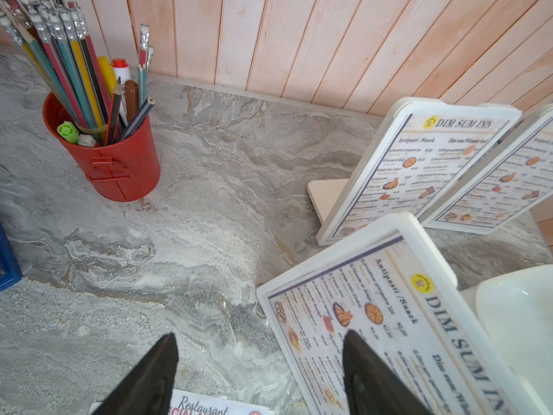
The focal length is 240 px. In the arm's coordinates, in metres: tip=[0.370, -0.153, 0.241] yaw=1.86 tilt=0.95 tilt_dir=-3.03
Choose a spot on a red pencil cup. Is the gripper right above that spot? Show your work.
Red pencil cup: pixel (115, 164)
Going straight down, the gripper lands at: (215, 334)
Gap right in the picture: about -0.122 m
Gap up in the picture: about 0.153 m
Picture right, in the arm's axes = (cos(yaw), sin(yaw)) = (cos(1.86), sin(1.86)) = (-0.285, 0.958)
Picture up, in the arm's axes = (-sin(yaw), cos(yaw)) = (-0.958, -0.285)
Move = gap right * picture right + gap up * picture up = -0.122 * (-0.285, 0.958) + 0.153 * (-0.958, -0.285) = (-0.112, -0.160) m
Goal = tip + move = (0.370, -0.153) + (-0.112, -0.160) = (0.258, -0.313) m
Length of the move = sqrt((-0.112)^2 + (-0.160)^2) = 0.195 m
Lined up (within 0.02 m)? 0.195 >= 0.02, so no
